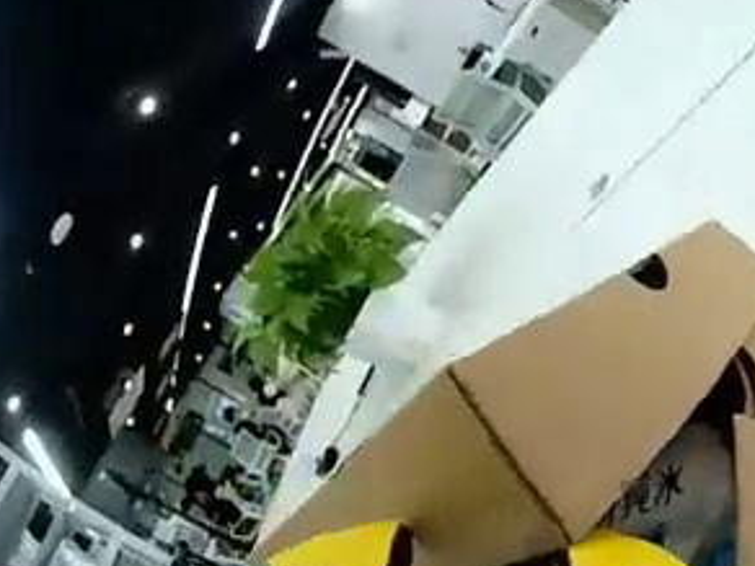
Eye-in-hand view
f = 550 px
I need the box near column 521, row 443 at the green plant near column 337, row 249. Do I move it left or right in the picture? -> Left
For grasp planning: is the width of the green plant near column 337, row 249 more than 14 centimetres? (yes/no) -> Yes
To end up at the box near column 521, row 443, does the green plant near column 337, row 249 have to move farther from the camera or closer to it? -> Closer
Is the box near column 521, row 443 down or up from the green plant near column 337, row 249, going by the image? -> Down
